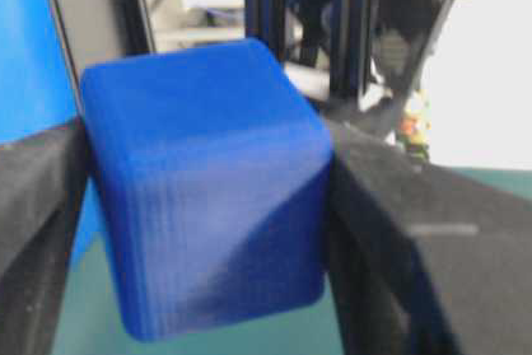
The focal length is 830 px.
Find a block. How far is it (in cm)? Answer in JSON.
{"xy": [208, 178], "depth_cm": 13.2}
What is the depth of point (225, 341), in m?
0.649
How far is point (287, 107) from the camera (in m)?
0.138
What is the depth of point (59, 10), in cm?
68.0
